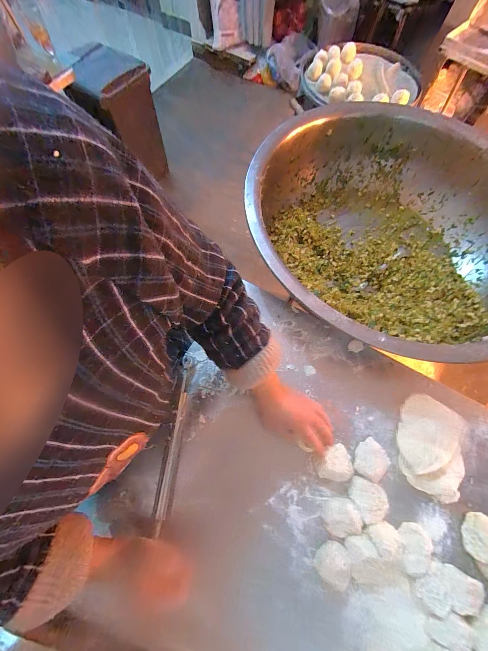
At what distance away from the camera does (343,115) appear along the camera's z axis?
2.342ft

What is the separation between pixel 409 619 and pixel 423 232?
90.6 cm

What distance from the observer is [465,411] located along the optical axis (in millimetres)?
493

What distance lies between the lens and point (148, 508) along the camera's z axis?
16.72 inches

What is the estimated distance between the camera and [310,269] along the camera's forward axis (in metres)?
0.624

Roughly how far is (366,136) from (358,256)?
0.361 meters

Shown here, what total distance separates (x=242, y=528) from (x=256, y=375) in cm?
26.3

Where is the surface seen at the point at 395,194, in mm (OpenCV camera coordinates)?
(499, -431, 834)

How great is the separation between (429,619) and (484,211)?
3.080 ft

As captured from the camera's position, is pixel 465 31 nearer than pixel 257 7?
Yes

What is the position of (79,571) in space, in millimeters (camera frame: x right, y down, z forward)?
(-200, 300, 309)

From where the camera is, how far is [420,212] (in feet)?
2.712

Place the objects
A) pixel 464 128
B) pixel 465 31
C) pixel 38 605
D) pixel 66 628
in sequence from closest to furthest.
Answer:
1. pixel 38 605
2. pixel 66 628
3. pixel 464 128
4. pixel 465 31

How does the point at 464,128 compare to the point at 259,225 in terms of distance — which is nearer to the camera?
the point at 259,225

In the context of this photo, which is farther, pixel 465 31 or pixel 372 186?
pixel 465 31

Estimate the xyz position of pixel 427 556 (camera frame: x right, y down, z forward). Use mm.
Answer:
(278, 352, 385)

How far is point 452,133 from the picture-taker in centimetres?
71.1

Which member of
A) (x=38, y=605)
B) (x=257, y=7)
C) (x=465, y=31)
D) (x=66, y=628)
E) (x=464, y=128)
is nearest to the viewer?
(x=38, y=605)

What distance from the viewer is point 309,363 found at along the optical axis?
1.683 ft

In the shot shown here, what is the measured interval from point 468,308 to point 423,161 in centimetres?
48.5

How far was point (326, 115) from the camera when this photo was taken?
0.704 m

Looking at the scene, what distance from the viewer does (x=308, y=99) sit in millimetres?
1147

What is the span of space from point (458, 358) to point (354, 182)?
2.127ft
